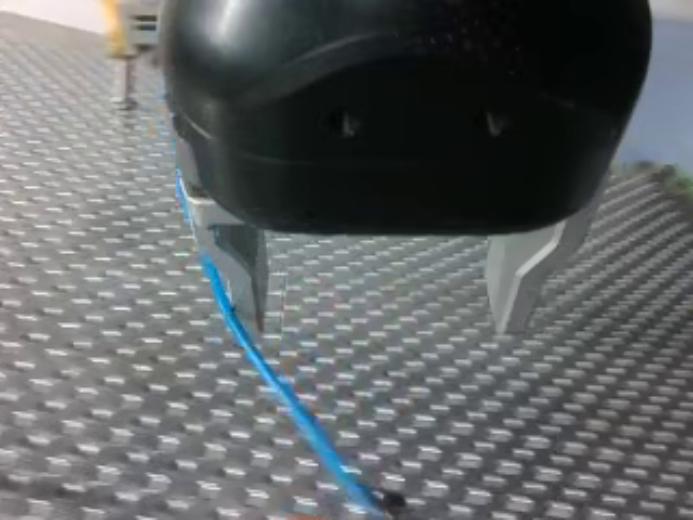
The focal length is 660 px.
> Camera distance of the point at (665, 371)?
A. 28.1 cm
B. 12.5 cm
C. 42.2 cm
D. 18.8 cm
C.
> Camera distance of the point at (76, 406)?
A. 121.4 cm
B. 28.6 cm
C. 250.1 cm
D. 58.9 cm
B.
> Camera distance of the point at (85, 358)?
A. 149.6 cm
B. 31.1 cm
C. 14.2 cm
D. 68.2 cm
B.
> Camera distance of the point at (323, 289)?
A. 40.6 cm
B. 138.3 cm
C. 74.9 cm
A.
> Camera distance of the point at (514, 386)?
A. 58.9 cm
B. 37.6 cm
B.
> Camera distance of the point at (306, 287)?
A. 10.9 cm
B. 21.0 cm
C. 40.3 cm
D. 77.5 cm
C.
